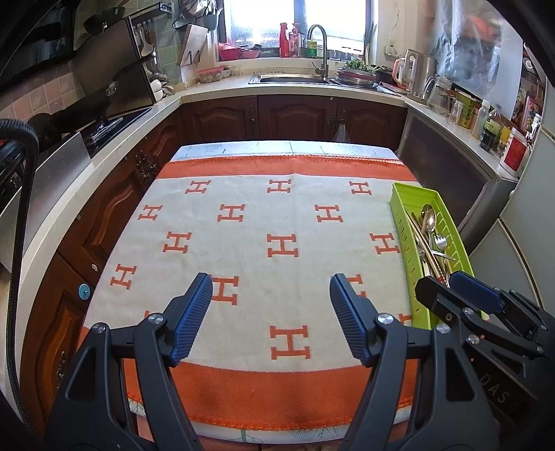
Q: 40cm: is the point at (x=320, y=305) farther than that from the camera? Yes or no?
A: No.
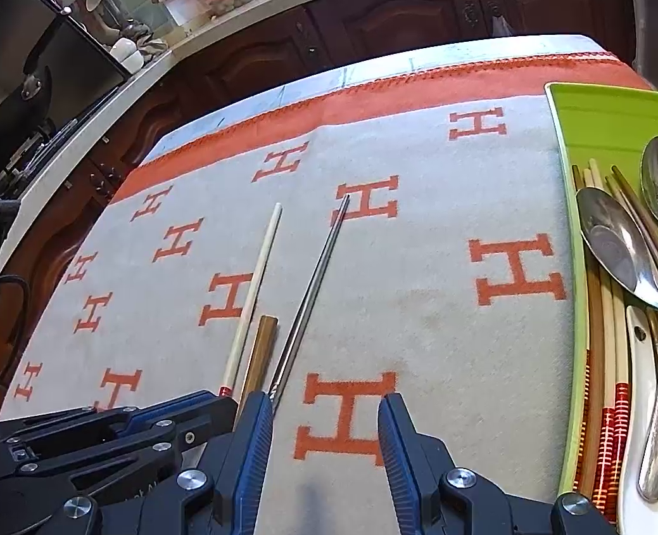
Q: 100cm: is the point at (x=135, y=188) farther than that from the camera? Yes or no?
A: No.
